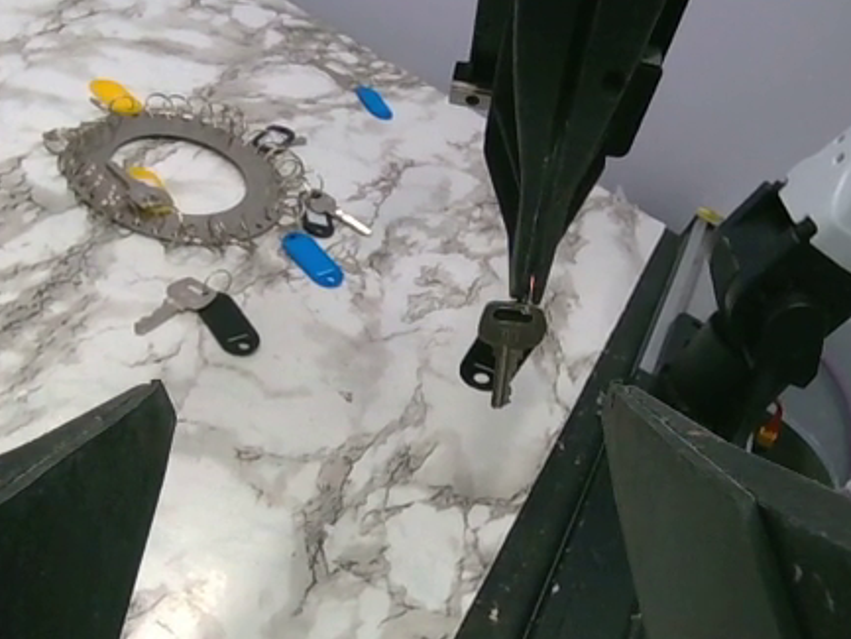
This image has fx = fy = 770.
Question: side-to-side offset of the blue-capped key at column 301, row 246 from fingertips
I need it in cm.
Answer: left 6.6

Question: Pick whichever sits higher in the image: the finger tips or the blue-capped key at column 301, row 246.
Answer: the blue-capped key at column 301, row 246

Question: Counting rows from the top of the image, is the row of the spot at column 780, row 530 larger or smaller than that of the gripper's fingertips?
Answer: larger

